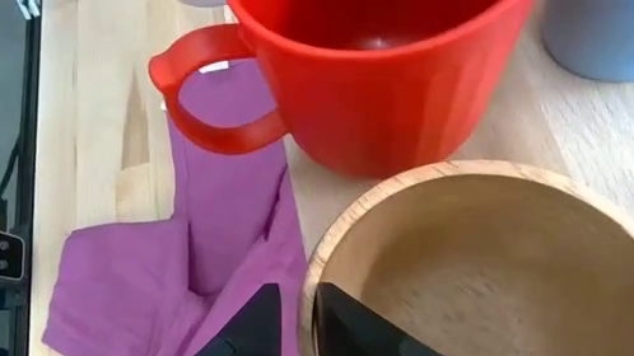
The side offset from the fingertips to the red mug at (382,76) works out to eighteen millimetres to the right.
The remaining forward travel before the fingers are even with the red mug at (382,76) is nine millimetres.
